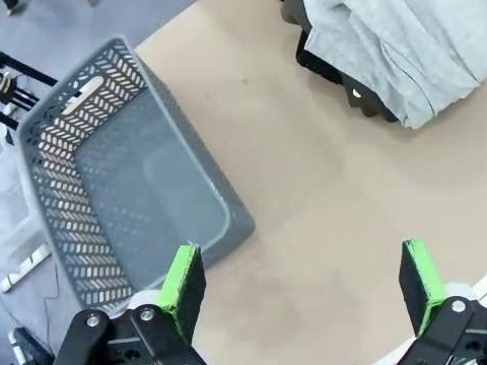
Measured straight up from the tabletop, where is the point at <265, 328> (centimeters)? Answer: 0.0 centimetres
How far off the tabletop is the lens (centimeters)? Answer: 45.6 centimetres
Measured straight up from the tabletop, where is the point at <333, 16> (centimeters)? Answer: 12.9 centimetres
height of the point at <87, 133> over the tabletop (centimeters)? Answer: 1.8 centimetres
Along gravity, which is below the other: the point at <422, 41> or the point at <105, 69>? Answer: the point at <105, 69>
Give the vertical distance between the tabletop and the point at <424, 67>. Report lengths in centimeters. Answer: 12.3 centimetres
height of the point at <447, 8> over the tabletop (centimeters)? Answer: 15.1 centimetres
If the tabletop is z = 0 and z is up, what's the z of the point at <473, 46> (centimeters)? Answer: 12.4 centimetres
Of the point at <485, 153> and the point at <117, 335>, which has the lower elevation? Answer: the point at <485, 153>
